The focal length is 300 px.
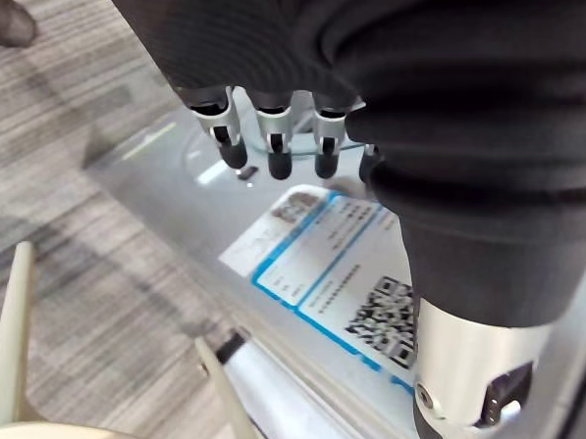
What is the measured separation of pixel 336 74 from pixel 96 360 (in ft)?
3.106

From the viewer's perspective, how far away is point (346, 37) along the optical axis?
65mm

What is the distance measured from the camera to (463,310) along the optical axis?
0.226ft

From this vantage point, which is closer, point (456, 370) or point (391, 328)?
point (456, 370)

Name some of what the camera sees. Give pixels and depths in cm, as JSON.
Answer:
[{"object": "printed label", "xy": [331, 274], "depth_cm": 15.8}]

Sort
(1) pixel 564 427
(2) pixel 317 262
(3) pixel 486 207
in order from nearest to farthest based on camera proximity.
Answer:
1. (3) pixel 486 207
2. (1) pixel 564 427
3. (2) pixel 317 262

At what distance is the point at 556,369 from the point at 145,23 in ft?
0.641

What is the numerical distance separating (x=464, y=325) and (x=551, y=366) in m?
0.089

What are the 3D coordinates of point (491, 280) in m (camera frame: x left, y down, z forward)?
(-0.043, 0.013, 0.062)

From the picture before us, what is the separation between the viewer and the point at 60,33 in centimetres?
61.5

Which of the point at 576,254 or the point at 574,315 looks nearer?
the point at 576,254

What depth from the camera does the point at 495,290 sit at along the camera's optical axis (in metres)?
0.062

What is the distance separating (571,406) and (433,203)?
0.120 metres

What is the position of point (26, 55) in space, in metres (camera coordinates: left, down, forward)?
(0.509, -0.314, 0.596)

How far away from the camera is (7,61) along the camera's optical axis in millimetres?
584

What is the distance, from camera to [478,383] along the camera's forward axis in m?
0.073

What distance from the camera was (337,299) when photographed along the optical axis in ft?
0.482

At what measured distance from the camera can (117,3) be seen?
0.303 feet
